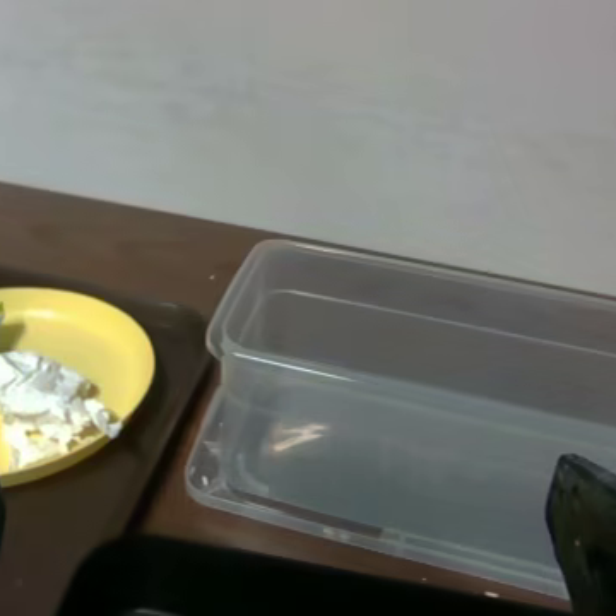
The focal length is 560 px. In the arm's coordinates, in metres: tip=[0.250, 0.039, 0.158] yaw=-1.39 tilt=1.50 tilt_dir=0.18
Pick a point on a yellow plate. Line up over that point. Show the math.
Yellow plate: at (89, 334)
Where the gripper would land: below the image
Offset right in the image ≈ -0.118 m
Offset up in the image ≈ 0.280 m
Image right, in the arm's axes = (cos(yaw), sin(yaw)) = (cos(-1.39), sin(-1.39)) = (0.180, -0.984)
Image up, in the arm's axes = (-sin(yaw), cos(yaw)) = (0.984, 0.180)
Move = offset right × image right + offset up × image up = -0.118 × (0.180, -0.984) + 0.280 × (0.984, 0.180) = (0.254, 0.167) m
New position = tip + move = (0.250, 0.039) + (0.254, 0.167) = (0.504, 0.206) m
Length of the move = √(0.254² + 0.167²) = 0.304 m
Lined up to begin with (within 0.02 m)? 0.304 ≥ 0.02, so no
